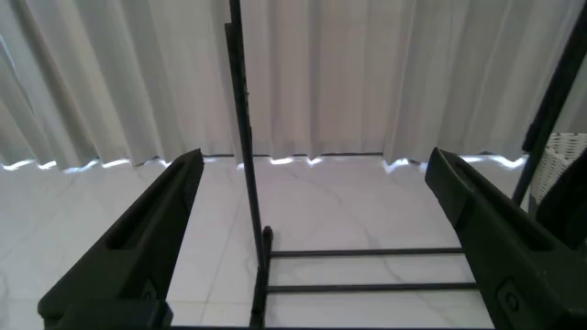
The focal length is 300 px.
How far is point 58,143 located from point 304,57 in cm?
124.2

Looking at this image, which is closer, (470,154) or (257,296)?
(257,296)

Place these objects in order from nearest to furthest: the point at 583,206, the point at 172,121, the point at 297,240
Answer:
the point at 583,206, the point at 297,240, the point at 172,121

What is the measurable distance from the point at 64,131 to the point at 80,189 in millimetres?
285

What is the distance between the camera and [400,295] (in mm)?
890

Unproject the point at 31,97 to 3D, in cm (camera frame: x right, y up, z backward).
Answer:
(-112.2, 30.0, -129.1)

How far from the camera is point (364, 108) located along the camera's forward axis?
1326mm

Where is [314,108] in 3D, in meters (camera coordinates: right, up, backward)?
(0.105, 0.257, -1.330)

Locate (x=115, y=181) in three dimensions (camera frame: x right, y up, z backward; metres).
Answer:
(-0.824, -0.068, -1.401)

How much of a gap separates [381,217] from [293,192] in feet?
1.249

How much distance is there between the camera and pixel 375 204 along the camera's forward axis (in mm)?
1246

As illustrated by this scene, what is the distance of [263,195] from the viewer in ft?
4.297

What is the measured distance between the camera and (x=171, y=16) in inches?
43.76

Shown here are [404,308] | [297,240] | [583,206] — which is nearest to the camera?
[583,206]

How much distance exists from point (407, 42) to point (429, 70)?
0.547ft

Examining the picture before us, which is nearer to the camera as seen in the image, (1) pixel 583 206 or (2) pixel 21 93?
(1) pixel 583 206

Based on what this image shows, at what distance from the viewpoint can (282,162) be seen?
58.74 inches

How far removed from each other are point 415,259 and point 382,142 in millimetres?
614

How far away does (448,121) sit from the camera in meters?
1.340

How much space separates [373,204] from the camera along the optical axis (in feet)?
4.089

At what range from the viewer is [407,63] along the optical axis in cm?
117.6

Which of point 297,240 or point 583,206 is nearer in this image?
point 583,206

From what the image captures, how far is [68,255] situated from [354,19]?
1.337 metres
